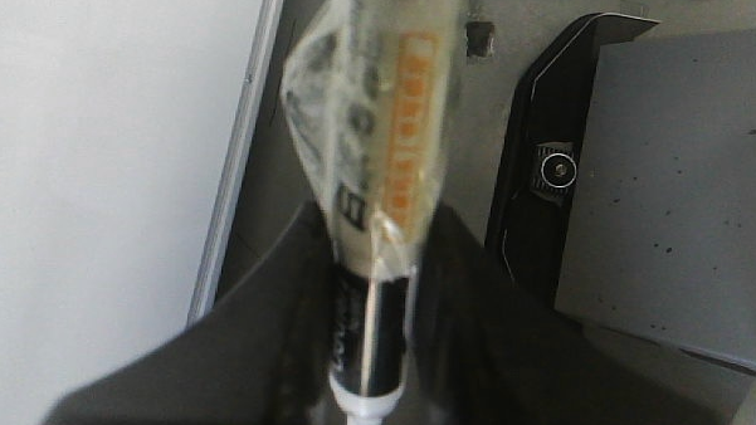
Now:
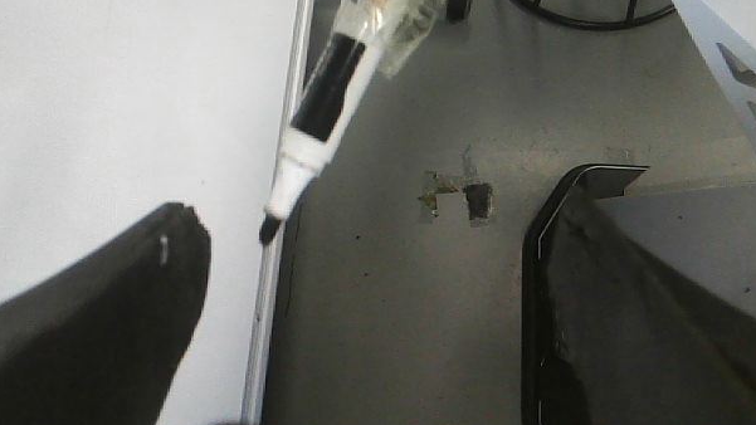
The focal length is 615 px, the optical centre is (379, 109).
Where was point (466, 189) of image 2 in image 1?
[468, 25]
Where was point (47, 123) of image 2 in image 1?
out of view
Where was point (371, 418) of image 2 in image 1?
hidden
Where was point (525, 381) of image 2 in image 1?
[495, 212]
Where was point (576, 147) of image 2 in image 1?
out of view
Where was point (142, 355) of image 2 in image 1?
on the gripper
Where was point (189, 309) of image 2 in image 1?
on the gripper
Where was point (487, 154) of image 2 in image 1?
out of view
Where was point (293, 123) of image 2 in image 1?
moved
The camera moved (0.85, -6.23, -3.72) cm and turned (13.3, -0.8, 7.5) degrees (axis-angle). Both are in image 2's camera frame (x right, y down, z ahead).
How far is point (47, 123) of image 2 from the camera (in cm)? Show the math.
Match in image 1: out of view, so can't triangulate
Depth by eye: about 35.5 cm
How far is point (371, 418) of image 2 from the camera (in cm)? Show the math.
Match in image 1: hidden, so can't triangulate
Depth by eye: about 101.3 cm
